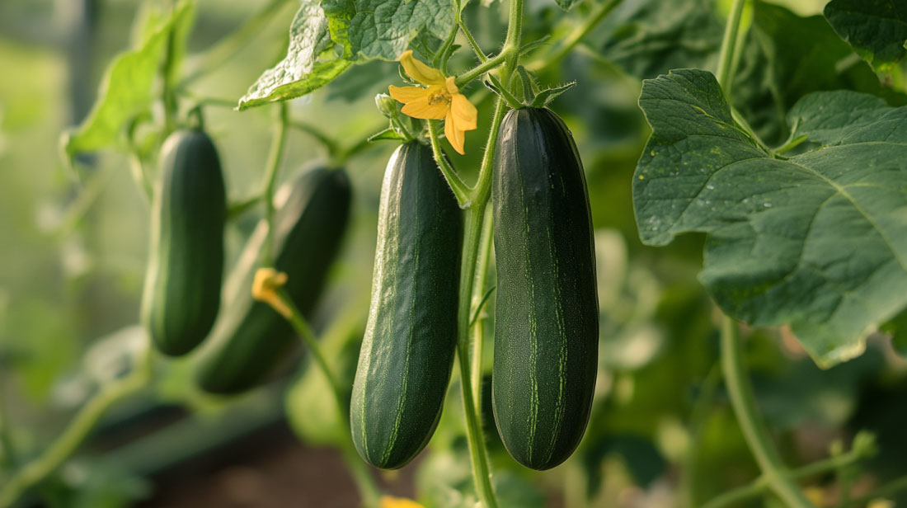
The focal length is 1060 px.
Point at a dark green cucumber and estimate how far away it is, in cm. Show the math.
Position in the image: (543, 290)
Edge pixels: (538, 108), (546, 468)
Size in the image = sqrt((546 - 538)^2 + (468 - 108)^2) = 360 px
Physical size ≈ 17.0 cm
Distance from the camera = focal length * physical size / size in the image = 1060 * 17.0 / 360 = 50.1 cm
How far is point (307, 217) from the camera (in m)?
0.724
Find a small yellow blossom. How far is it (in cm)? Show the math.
Position in the image: (435, 100)
Edge pixels: (400, 63), (471, 129)
Size in the image = sqrt((471 - 400)^2 + (129 - 63)^2) = 97 px
Physical size ≈ 4.5 cm
Distance from the camera = focal length * physical size / size in the image = 1060 * 4.5 / 97 = 49.2 cm
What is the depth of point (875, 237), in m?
0.449
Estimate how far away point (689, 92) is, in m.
0.520
